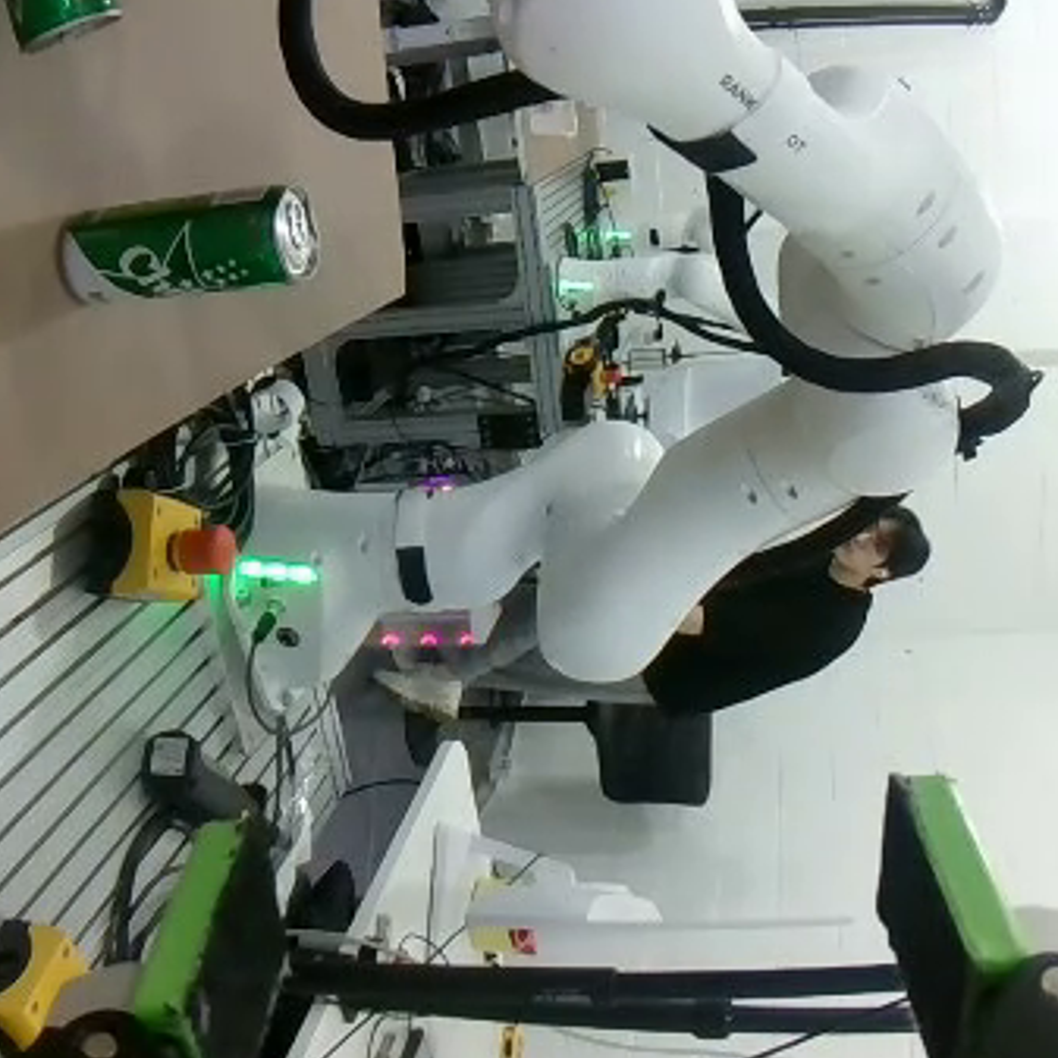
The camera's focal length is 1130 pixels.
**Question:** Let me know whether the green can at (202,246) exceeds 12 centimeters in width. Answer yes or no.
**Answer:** no

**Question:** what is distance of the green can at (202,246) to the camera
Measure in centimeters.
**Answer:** ~55 centimeters

